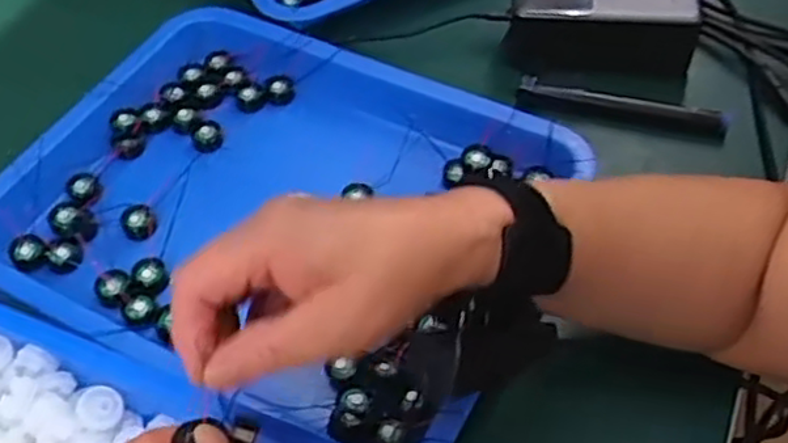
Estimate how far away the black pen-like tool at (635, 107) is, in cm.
56.9
